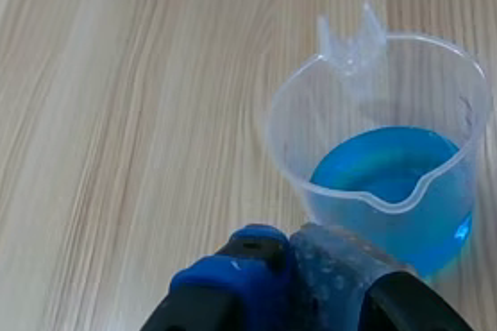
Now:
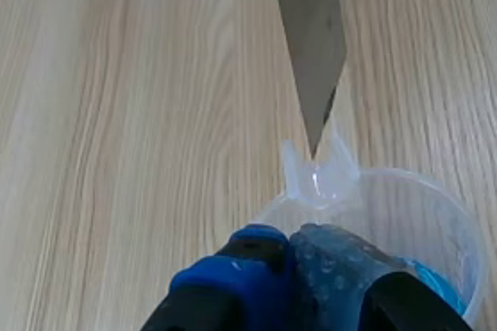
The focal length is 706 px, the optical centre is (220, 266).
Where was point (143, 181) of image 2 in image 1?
[190, 76]
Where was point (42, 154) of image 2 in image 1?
[97, 53]
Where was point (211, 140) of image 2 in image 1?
[254, 42]
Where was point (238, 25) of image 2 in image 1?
out of view
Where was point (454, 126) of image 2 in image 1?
[480, 31]
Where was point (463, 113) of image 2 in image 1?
[489, 21]
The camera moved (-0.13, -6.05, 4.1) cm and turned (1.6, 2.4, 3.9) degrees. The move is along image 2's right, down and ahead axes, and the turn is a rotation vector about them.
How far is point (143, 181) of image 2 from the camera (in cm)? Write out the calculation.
In image 1: (190, 76)
Lens distortion: small
With the camera's turn undone = (190, 76) rotated by (-1.6, -2.4, -3.9) degrees = (148, 100)
Parallax in y = 100 - 181 = -81 px
Pixels from centre = 100 - 266 = -166 px
Depth = (focal length × move down - pixels from centre × move ahead) / parallax = (706 × (-6.05) - (-166) × 4.1) / (-81) = (-4271.3 - (-680.6)) / (-81) = -3590.7 / (-81) = 44.3 cm
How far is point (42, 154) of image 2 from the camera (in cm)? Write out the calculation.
In image 1: (97, 53)
Lens distortion: small
With the camera's turn undone = (97, 53) rotated by (-1.6, -2.4, -3.9) degrees = (54, 82)
Parallax in y = 82 - 154 = -72 px
Pixels from centre = 82 - 266 = -184 px
Depth = (focal length × move down - pixels from centre × move ahead) / parallax = (706 × (-6.05) - (-184) × 4.1) / (-72) = (-4271.3 - (-754.4)) / (-72) = -3516.9 / (-72) = 48.8 cm
